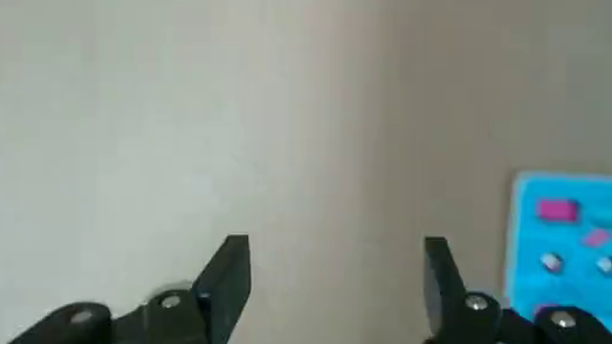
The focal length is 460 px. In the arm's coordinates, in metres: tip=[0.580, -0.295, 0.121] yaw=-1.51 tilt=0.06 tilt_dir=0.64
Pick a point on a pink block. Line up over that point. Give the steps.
Pink block: at (551, 211)
Spot straight below the gripper: (358, 174)
Gap right in the image ≈ 0.114 m
Gap up in the image ≈ -0.020 m
Image right, in the arm's axes = (cos(yaw), sin(yaw)) = (cos(-1.51), sin(-1.51)) = (0.061, -0.998)
Image up, in the arm's axes = (-sin(yaw), cos(yaw)) = (0.998, 0.061)
Move = gap right · image right + gap up · image up = 0.114 · (0.061, -0.998) + (-0.020) · (0.998, 0.061) = (-0.013, -0.115) m
Target = tip + move = (0.580, -0.295) + (-0.013, -0.115) = (0.567, -0.410) m
Distance to move = √((-0.013)² + (-0.115)²) = 0.116 m
Lined up to begin with (within 0.02 m)? 0.116 ≥ 0.02, so no
